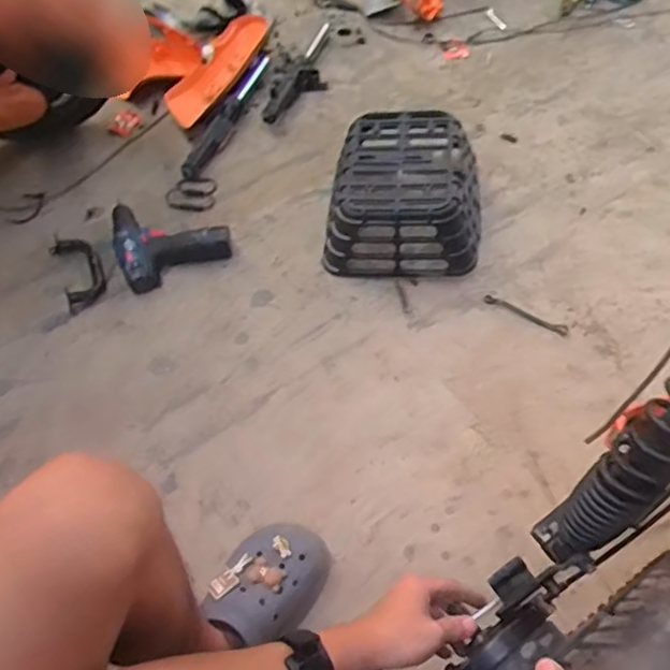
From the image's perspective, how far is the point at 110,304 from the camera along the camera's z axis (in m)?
0.979

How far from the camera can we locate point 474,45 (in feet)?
4.365

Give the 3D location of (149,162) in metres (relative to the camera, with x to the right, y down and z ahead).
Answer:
(-0.322, -0.300, 1.092)

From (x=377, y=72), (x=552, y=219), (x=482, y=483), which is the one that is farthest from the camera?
(x=377, y=72)

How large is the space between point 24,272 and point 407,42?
0.889m

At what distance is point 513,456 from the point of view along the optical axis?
0.863 metres

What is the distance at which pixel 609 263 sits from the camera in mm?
1029

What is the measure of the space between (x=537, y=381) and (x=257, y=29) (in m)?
0.846

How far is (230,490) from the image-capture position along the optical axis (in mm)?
837

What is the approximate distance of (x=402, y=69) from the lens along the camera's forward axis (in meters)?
1.295

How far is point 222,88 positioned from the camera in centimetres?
119.1

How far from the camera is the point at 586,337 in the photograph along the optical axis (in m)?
0.958

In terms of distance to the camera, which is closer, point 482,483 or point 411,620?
point 411,620

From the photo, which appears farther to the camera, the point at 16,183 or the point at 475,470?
the point at 16,183

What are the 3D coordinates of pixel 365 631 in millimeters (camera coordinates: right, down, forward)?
(25, 242, 512)

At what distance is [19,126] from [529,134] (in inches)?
35.17

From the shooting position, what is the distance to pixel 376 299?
3.282 feet

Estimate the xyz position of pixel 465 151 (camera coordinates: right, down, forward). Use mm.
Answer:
(217, -305, 1046)

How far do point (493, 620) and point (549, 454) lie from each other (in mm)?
342

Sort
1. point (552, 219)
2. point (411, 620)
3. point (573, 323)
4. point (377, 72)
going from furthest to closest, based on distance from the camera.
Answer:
1. point (377, 72)
2. point (552, 219)
3. point (573, 323)
4. point (411, 620)

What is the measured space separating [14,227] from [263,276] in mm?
438

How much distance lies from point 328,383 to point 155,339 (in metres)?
0.266
